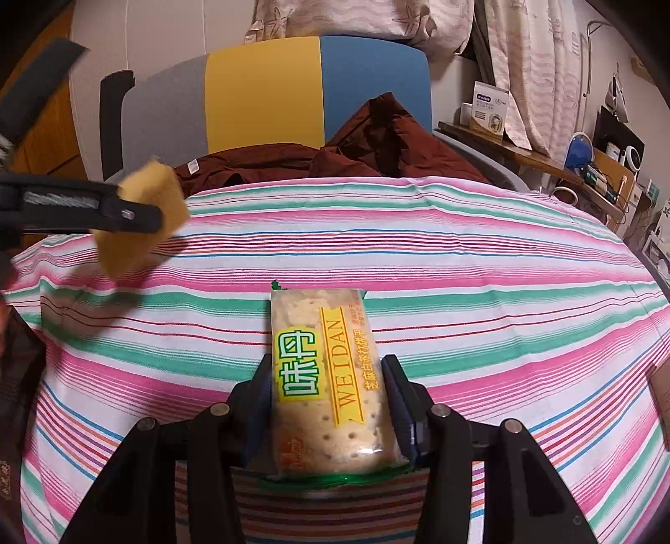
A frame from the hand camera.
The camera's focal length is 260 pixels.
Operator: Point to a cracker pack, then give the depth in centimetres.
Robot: 323,377, 10.2 centimeters
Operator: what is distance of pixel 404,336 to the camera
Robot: That's 13.9 centimeters.
